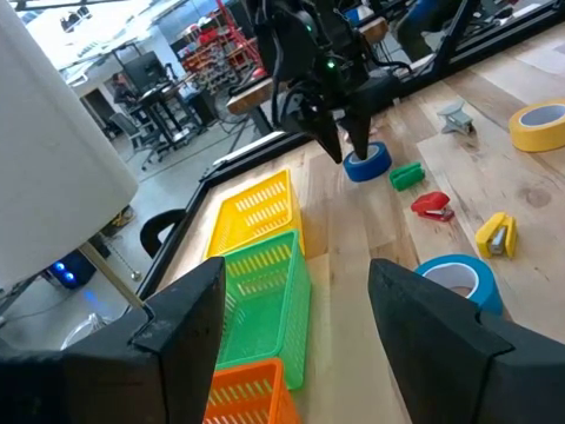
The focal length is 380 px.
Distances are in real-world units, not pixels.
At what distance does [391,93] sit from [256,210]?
236 millimetres

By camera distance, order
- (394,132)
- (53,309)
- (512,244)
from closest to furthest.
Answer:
(512,244) → (394,132) → (53,309)

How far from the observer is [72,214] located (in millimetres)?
289

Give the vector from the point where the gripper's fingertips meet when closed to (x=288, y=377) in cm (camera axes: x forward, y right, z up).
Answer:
(17.0, -0.2, -10.2)

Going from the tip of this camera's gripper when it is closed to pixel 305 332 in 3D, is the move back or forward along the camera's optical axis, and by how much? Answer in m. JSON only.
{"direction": "forward", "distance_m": 0.223}

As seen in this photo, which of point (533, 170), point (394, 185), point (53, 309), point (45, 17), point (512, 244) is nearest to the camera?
point (512, 244)

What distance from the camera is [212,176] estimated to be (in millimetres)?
841

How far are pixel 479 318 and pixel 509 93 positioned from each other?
56.2 centimetres

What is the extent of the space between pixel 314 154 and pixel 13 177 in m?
0.505

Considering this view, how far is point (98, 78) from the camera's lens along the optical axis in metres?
4.242

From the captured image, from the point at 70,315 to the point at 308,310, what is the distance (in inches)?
120.99

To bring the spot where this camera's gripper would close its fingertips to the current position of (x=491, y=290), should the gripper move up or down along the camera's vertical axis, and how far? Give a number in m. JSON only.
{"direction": "down", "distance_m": 0.032}

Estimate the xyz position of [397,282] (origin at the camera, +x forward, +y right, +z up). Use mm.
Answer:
(89, 27, -16)

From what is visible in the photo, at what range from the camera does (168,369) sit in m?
0.062

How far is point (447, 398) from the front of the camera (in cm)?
6.9

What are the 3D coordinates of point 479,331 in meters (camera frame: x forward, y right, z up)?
(0.065, 0.034, -0.020)

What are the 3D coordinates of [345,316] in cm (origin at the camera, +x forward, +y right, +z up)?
(33.6, 5.5, -9.2)

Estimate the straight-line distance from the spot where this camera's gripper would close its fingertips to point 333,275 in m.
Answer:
0.288

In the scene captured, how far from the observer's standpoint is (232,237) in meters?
0.516

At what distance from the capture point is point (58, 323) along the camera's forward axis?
285.1cm

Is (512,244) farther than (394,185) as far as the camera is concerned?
No

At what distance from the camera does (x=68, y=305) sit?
9.927 feet

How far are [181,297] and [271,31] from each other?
14.81 inches

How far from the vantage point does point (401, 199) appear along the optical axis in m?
0.441

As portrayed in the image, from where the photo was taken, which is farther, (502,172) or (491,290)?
(502,172)

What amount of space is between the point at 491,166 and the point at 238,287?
0.302 metres

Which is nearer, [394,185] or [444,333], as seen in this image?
[444,333]
